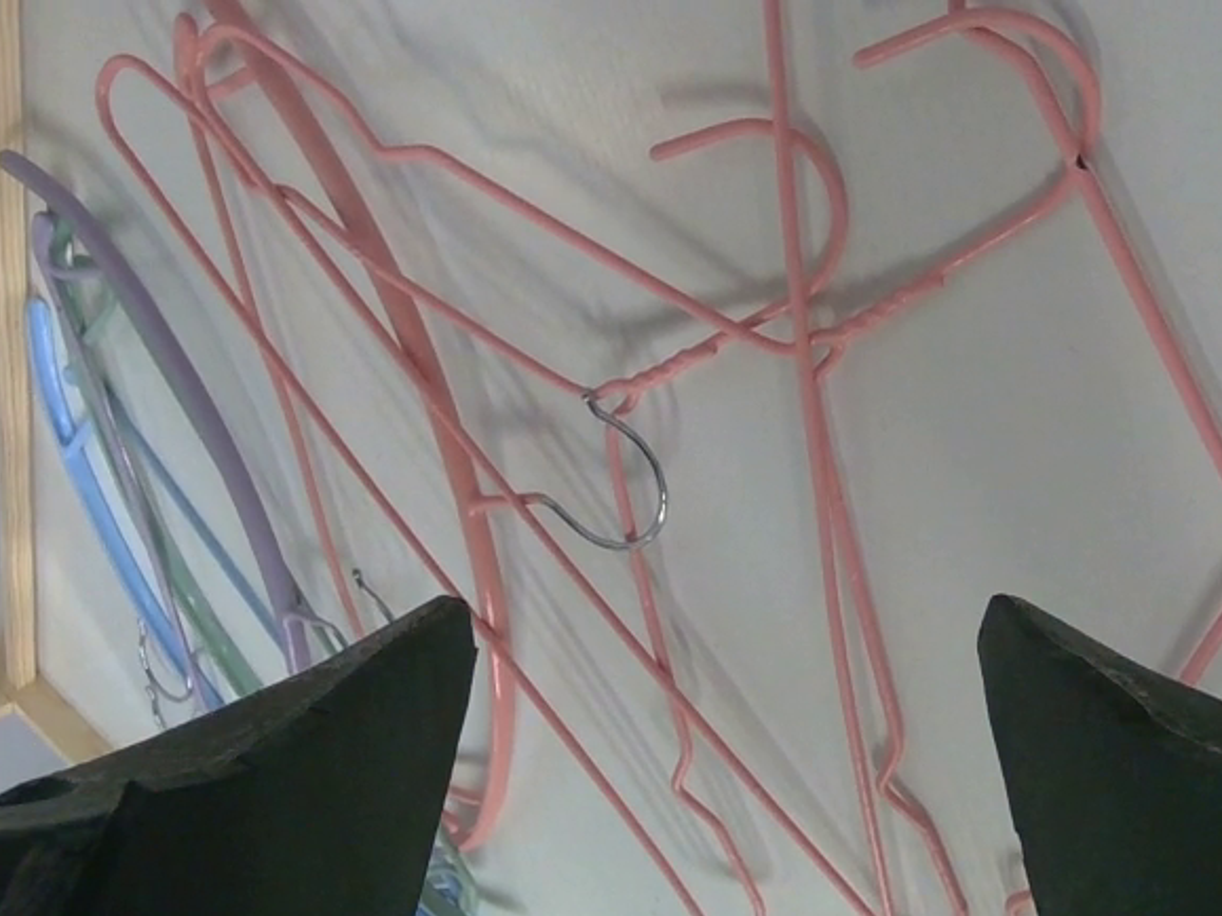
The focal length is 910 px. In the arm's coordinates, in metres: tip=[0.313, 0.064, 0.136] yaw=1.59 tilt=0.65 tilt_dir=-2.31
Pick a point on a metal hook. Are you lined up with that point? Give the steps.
Metal hook: at (606, 416)
Spot straight below the gripper: (951, 389)
Offset right in the picture ≈ -0.115 m
Offset up in the picture ≈ -0.028 m
Picture right, in the arm's axes = (cos(yaw), sin(yaw)) = (cos(1.59), sin(1.59)) = (-0.019, 1.000)
Picture up, in the arm's axes = (-sin(yaw), cos(yaw)) = (-1.000, -0.019)
Move = offset right × picture right + offset up × picture up = -0.115 × (-0.019, 1.000) + (-0.028) × (-1.000, -0.019) = (0.030, -0.114) m
New position = tip + move = (0.313, 0.064) + (0.030, -0.114) = (0.343, -0.050) m
Distance to move = √(0.030² + (-0.114)²) = 0.118 m
Lined up (within 0.02 m)? 0.118 ≥ 0.02, so no
